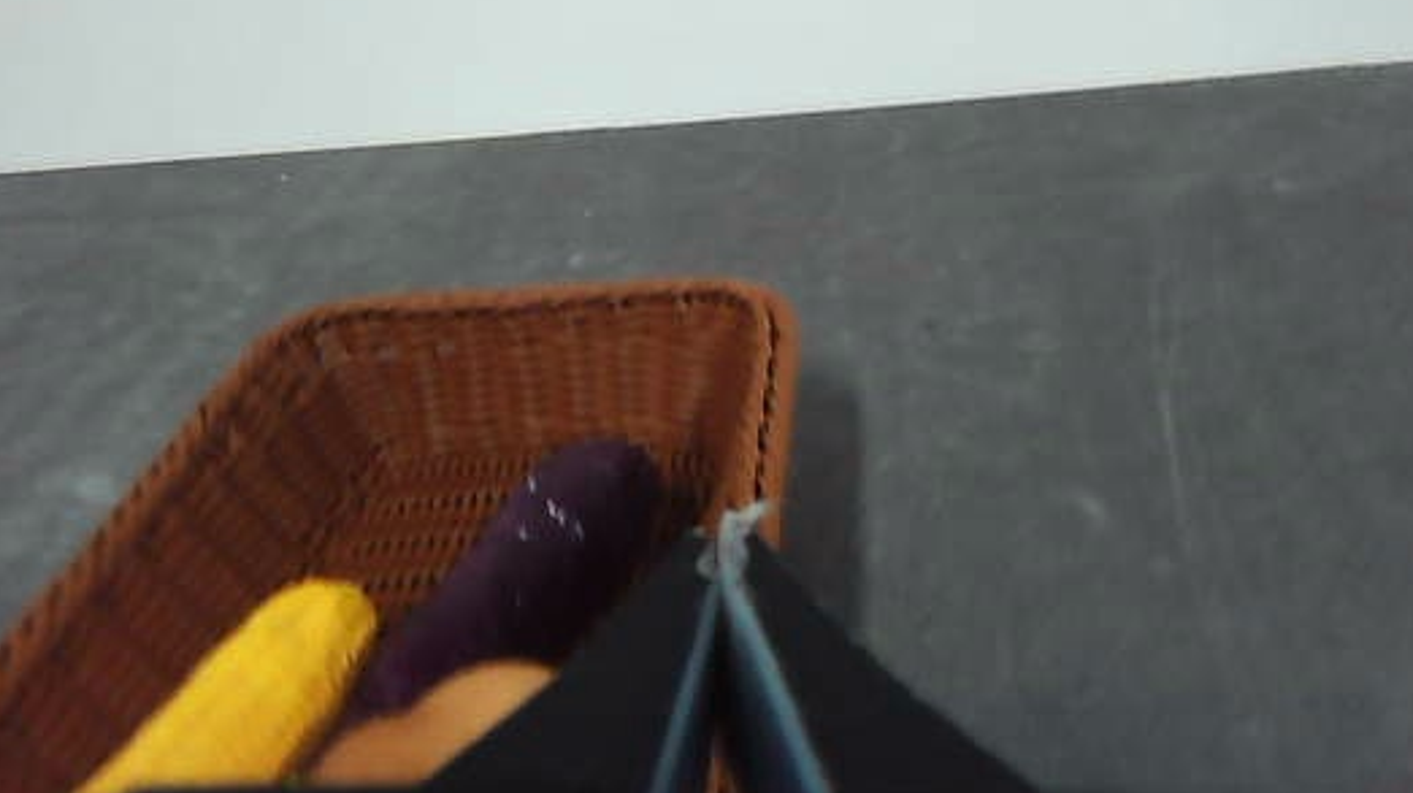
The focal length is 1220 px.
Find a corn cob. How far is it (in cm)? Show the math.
Position in the image: (242, 694)
Opposite edges: (193, 675), (291, 768)
Apparent span = √((291 − 193)² + (768 − 675)²) = 135 px
Physical span ≈ 3.5 cm
Distance = focal length × physical span ÷ apparent span = 1220 × 3.5 ÷ 135 = 31.6 cm
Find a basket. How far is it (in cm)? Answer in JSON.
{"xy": [526, 353], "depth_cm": 44.7}
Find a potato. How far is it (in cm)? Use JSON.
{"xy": [434, 718], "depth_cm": 26.4}
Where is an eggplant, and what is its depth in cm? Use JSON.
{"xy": [526, 550], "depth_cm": 34.0}
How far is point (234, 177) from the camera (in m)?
0.76
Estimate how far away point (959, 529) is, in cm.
40.8
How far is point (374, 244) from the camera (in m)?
0.65
